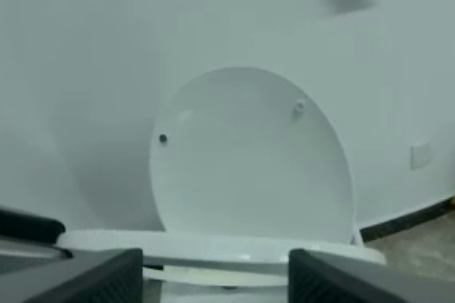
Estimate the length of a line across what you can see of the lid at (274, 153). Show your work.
True size ≈ 34.2 cm
Opposite edges: (151, 146), (345, 158)
Size in pixels = √((345 - 151)² + (158 - 146)²) = 194 px
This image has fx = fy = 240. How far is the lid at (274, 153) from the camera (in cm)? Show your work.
Depth = focal length · true size / size in pixels = 240 · 34.2 / 194 = 42.3 cm
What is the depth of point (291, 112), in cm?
36.3
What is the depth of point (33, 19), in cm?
63.7
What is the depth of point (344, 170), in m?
0.341
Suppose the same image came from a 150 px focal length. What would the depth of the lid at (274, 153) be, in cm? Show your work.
Depth = focal length · true size / size in pixels = 150 · 34.2 / 194 = 26.4 cm
